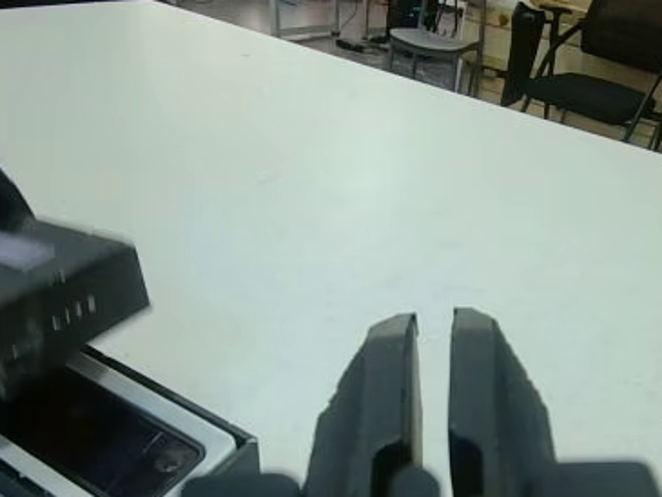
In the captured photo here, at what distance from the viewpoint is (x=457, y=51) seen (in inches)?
95.51

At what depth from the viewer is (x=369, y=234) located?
35.4cm

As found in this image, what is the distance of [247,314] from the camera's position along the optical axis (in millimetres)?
268

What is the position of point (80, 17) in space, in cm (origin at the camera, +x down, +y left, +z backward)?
(-31.5, 34.1, -89.3)

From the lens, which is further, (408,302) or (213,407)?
(408,302)

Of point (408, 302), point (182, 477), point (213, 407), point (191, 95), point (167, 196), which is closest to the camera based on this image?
point (182, 477)

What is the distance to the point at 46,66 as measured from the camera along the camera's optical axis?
0.64 meters

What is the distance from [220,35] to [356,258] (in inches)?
25.76

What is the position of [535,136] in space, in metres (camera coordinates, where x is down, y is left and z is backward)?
(-0.123, -0.222, -0.587)

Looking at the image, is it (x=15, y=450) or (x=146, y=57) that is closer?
(x=15, y=450)

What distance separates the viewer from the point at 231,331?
254 mm

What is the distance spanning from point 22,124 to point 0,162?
0.268 ft

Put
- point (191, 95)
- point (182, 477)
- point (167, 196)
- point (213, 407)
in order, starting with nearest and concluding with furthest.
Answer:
point (182, 477)
point (213, 407)
point (167, 196)
point (191, 95)

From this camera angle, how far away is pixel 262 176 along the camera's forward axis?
0.43m

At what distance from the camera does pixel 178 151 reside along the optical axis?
1.495ft

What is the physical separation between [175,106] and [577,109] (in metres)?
1.83

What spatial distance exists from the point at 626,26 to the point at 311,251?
7.396ft

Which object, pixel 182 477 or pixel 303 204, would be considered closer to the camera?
pixel 182 477

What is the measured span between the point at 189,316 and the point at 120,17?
0.79 metres

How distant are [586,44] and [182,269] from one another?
2325 mm

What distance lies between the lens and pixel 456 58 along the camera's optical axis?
2441 millimetres

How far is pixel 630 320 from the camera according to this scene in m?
0.28

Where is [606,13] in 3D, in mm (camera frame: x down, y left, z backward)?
(-915, -1069, -2122)
